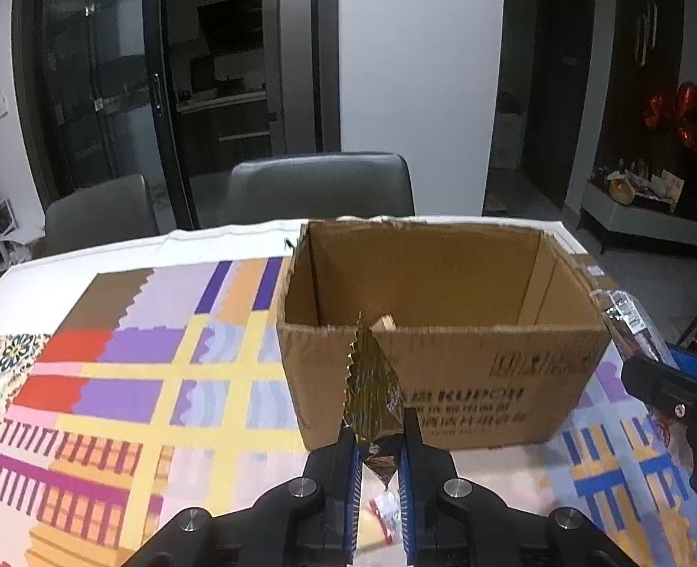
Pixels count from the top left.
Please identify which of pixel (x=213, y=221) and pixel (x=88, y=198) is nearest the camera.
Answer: pixel (x=88, y=198)
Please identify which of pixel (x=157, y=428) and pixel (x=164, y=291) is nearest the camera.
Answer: pixel (x=157, y=428)
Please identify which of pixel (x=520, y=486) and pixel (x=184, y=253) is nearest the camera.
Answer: pixel (x=520, y=486)
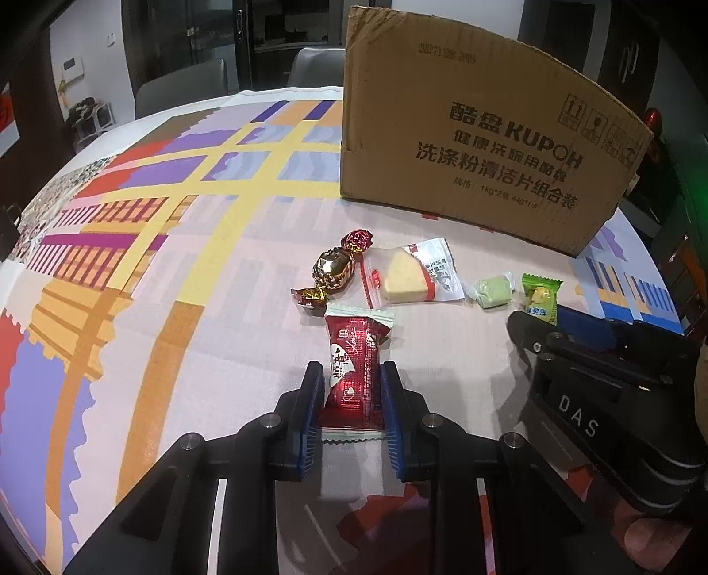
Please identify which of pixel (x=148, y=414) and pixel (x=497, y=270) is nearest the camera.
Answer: pixel (x=148, y=414)
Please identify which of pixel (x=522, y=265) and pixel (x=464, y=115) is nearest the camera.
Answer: pixel (x=464, y=115)
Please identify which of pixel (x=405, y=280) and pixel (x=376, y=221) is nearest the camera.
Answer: pixel (x=405, y=280)
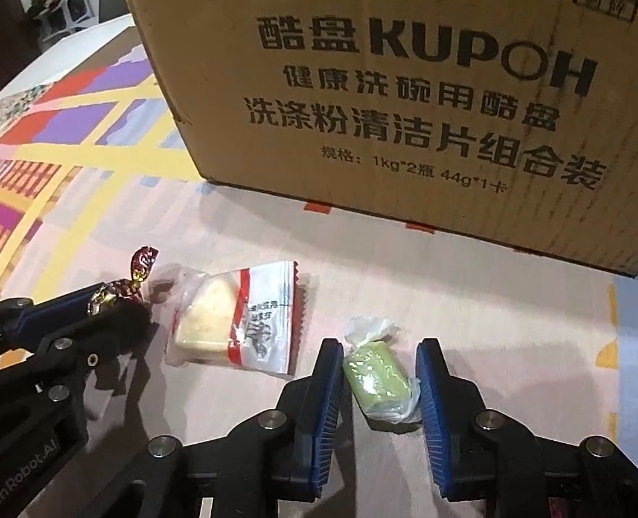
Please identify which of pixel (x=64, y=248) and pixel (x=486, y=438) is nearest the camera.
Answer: pixel (x=486, y=438)
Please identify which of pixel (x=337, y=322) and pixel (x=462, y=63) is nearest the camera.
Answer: pixel (x=462, y=63)
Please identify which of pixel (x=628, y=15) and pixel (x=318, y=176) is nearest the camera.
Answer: pixel (x=628, y=15)
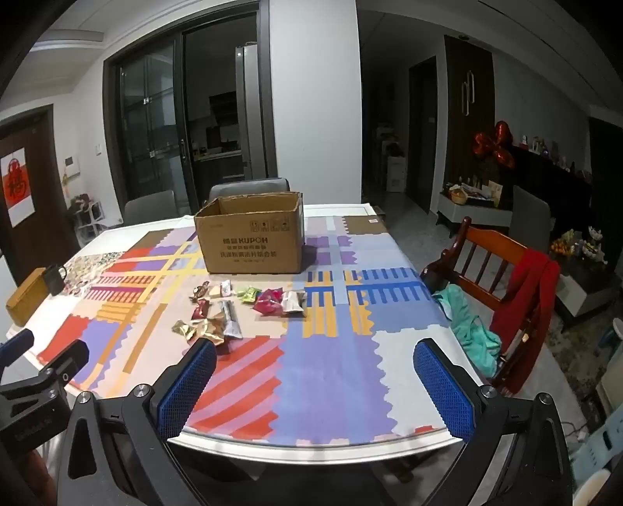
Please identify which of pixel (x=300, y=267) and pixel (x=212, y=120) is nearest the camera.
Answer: pixel (x=300, y=267)
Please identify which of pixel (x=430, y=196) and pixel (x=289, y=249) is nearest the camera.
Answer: pixel (x=289, y=249)
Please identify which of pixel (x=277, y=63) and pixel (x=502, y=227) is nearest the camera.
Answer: pixel (x=277, y=63)
